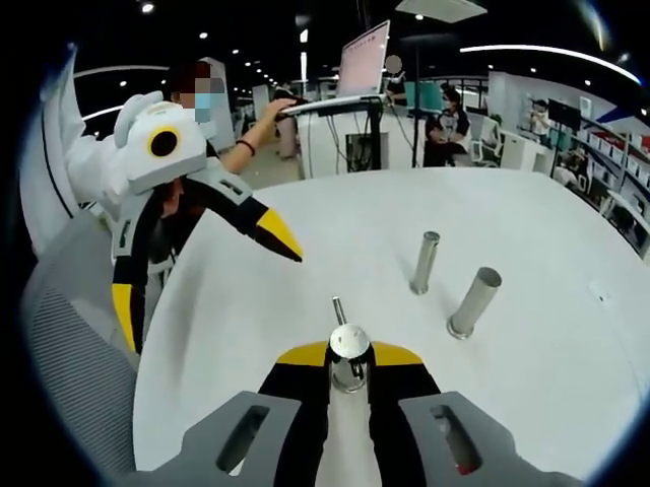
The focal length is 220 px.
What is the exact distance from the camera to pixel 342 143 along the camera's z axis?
183.3 cm

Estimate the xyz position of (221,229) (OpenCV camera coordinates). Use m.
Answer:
(-0.191, -0.029, 0.315)

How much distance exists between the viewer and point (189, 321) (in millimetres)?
177

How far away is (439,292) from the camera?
0.191 metres

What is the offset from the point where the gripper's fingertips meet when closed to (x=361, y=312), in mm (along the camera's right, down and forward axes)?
(16, -4, 57)

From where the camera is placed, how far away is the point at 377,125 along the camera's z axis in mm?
672

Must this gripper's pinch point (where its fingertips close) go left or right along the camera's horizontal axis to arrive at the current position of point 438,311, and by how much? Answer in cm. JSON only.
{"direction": "right", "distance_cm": 8.6}

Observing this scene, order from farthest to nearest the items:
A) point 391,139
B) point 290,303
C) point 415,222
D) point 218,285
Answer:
point 391,139 > point 415,222 > point 218,285 > point 290,303

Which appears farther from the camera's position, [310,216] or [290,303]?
[310,216]

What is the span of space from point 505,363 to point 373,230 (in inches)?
8.72

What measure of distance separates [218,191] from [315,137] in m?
1.870

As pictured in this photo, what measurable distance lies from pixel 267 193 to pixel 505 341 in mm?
450

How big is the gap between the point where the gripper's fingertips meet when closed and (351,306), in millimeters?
64

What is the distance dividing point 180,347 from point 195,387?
49mm

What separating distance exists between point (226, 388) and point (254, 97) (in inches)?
215.52

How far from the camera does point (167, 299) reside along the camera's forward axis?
19.9 cm

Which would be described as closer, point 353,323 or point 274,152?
point 353,323

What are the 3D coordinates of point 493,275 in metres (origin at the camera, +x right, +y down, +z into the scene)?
(0.104, 0.019, 0.117)

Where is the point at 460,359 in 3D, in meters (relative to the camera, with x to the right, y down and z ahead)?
(0.097, 0.089, 0.134)

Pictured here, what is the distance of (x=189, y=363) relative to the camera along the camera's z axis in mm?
139

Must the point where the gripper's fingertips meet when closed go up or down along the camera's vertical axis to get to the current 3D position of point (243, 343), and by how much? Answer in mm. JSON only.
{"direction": "down", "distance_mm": 22}

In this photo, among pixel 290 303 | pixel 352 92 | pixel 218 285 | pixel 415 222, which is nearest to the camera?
pixel 290 303

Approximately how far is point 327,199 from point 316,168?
1720 millimetres

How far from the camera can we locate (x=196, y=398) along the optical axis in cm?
11.4

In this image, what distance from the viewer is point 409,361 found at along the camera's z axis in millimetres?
82

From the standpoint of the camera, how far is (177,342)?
0.155 metres

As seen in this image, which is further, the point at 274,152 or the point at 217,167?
the point at 274,152
